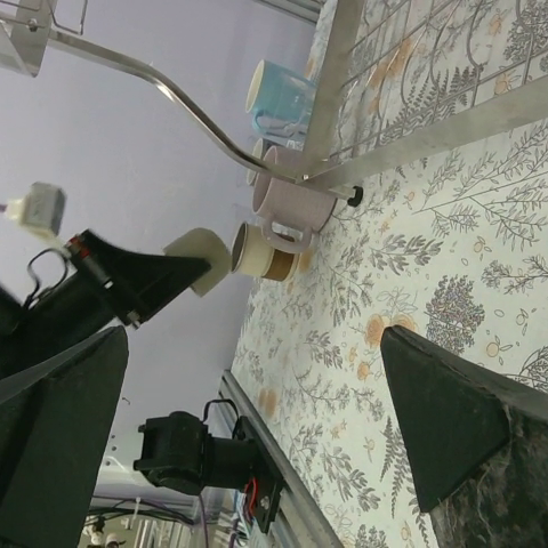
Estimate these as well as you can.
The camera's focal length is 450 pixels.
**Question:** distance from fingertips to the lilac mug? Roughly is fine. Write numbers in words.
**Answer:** Forty-two centimetres.

